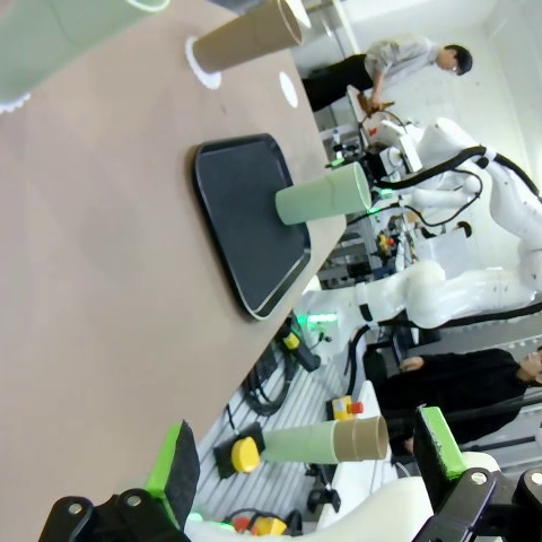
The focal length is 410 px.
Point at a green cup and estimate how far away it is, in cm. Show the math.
Pixel: (340, 192)
Edges: (318, 180), (327, 217)
Span in pixels = sqrt((327 - 318)**2 + (217 - 180)**2) = 38 px
Actual span ~ 6.7 cm
Depth = focal length * actual span / span in pixels = 410 * 6.7 / 38 = 72.3 cm
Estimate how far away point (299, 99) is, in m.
1.057
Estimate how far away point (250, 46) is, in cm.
54.1
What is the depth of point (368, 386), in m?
1.375
